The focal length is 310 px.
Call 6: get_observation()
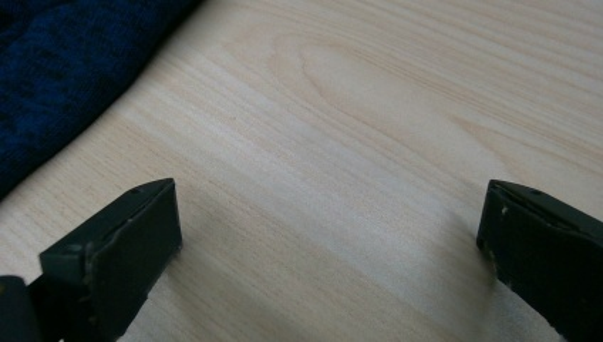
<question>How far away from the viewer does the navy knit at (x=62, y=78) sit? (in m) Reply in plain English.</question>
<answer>The camera is 0.118 meters from the navy knit at (x=62, y=78).</answer>
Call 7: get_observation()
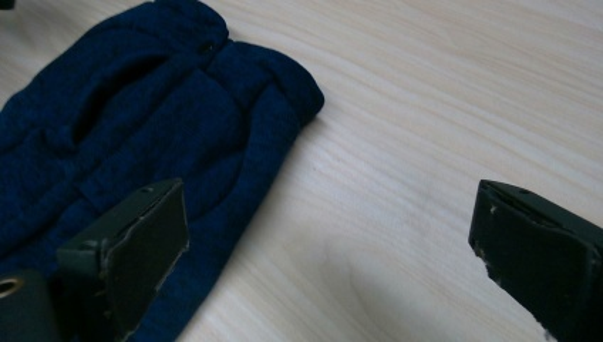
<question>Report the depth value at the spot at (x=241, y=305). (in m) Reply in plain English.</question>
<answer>It's roughly 0.156 meters from the lens.</answer>
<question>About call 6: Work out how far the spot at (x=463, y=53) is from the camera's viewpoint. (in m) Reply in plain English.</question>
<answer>The spot at (x=463, y=53) sits about 0.136 meters away.</answer>
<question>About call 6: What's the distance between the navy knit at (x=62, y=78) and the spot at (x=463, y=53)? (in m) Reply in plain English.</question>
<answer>About 0.166 meters.</answer>
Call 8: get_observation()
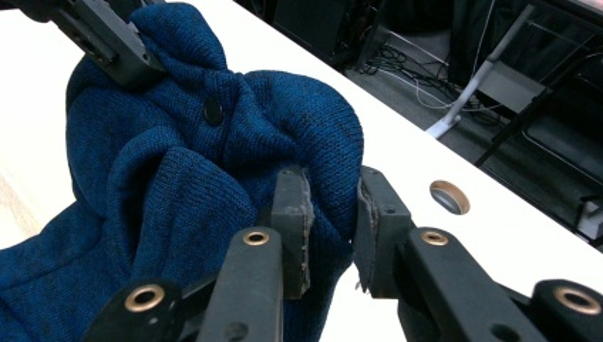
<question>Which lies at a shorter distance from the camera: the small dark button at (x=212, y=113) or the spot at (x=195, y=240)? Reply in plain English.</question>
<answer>Should be the spot at (x=195, y=240).</answer>
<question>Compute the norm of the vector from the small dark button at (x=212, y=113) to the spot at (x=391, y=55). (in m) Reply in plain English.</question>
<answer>Roughly 2.133 meters.</answer>
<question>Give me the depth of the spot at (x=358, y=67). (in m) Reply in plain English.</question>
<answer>Maybe 1.819 meters.</answer>
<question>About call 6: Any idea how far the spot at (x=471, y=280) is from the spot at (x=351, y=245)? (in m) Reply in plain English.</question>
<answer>Best guess: 0.037 meters.</answer>
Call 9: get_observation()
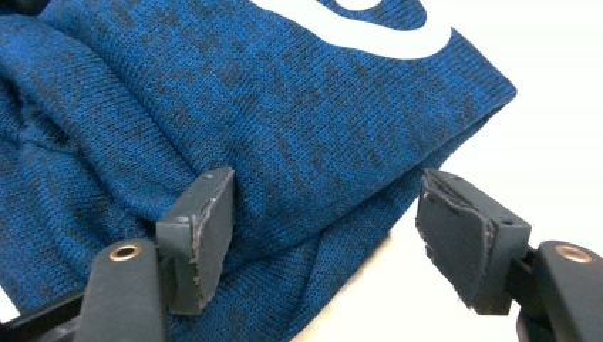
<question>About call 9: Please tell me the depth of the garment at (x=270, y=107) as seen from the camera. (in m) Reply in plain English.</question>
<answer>Somewhere near 0.111 meters.</answer>
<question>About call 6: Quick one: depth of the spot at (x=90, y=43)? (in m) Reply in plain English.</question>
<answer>It's 0.122 meters away.</answer>
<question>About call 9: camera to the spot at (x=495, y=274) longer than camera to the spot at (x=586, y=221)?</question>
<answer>no</answer>
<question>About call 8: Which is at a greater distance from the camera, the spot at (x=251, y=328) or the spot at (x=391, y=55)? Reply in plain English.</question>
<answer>The spot at (x=391, y=55) is the more distant one.</answer>
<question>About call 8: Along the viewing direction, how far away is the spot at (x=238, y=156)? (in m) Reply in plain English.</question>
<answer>Maybe 0.097 meters.</answer>
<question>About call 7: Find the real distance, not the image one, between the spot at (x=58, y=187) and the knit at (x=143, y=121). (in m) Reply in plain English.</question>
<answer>My estimate is 0.059 meters.</answer>
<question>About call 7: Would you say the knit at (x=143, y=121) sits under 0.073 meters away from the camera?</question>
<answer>no</answer>
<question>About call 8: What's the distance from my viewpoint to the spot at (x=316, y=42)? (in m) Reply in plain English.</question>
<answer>It's roughly 1.658 meters from the lens.</answer>
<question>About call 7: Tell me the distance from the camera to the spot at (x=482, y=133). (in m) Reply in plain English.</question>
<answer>Somewhere near 0.185 meters.</answer>
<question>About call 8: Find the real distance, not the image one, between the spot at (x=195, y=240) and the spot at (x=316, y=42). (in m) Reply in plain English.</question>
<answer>Estimated: 1.723 meters.</answer>
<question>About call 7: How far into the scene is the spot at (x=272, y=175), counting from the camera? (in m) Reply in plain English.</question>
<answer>About 0.173 meters.</answer>
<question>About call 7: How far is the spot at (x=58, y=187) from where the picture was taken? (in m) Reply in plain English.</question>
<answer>I'd say 0.174 meters.</answer>
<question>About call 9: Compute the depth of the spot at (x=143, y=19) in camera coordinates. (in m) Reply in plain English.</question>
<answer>The spot at (x=143, y=19) sits about 0.131 meters away.</answer>
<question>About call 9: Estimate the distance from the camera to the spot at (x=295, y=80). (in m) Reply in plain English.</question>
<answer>About 0.112 meters from the camera.</answer>
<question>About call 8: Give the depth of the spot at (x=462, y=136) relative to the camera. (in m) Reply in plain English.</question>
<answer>Depth: 1.676 meters.</answer>
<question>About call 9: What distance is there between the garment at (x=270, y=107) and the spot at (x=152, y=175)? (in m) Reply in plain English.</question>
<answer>Best guess: 0.046 meters.</answer>
